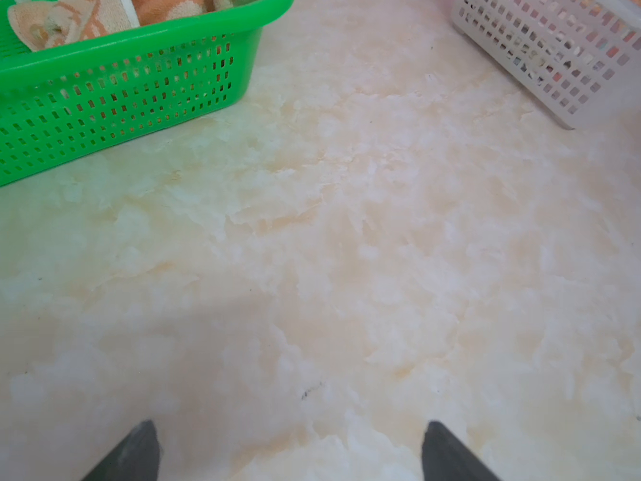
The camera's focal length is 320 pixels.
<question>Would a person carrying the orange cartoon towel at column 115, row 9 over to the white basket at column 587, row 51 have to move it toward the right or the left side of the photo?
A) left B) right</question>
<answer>B)</answer>
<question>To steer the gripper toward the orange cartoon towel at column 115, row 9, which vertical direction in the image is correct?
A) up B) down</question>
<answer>A)</answer>
